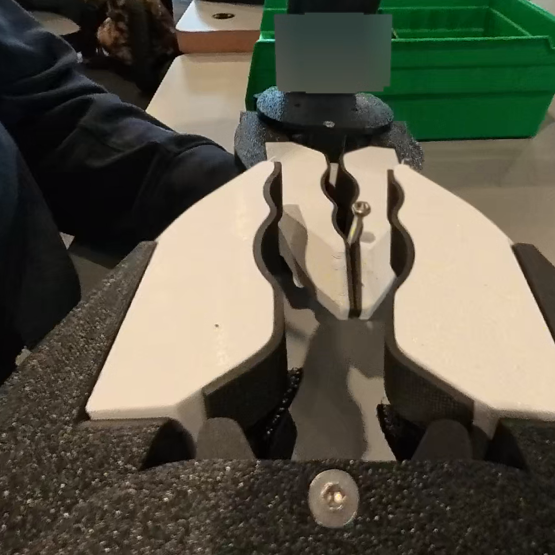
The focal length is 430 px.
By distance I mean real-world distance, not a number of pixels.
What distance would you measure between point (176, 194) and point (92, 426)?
22.5 cm

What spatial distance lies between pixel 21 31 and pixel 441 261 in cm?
38.1

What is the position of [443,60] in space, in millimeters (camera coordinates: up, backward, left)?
(183, -323, -141)

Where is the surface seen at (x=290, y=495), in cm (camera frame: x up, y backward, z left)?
(-2.4, -5.4, -0.2)

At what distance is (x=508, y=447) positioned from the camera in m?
0.061

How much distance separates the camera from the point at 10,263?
0.771 ft

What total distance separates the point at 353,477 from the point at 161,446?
27 mm

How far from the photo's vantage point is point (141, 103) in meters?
0.986

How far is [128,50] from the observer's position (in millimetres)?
1013

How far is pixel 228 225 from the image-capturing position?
0.099 meters

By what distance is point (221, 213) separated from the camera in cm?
10.3

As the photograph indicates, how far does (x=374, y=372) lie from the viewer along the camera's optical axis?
23.9cm

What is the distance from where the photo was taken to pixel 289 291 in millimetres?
282

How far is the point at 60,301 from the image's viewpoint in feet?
0.875

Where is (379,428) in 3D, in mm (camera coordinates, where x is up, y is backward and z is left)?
(-70, -220, -51)
